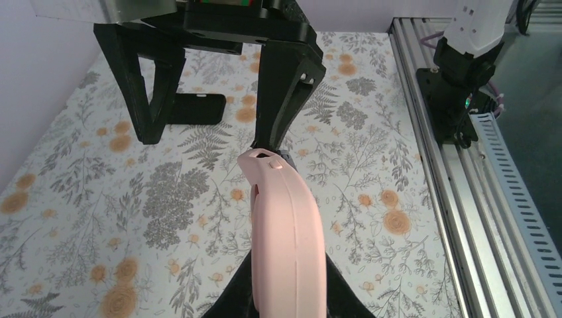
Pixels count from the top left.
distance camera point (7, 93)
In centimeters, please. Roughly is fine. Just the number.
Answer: 48
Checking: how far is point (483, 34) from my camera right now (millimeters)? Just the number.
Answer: 398
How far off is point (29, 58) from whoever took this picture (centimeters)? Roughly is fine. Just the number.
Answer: 52
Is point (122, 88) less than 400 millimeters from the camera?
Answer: Yes
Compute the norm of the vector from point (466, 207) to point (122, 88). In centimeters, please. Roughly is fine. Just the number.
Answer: 48
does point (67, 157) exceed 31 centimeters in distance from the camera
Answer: Yes
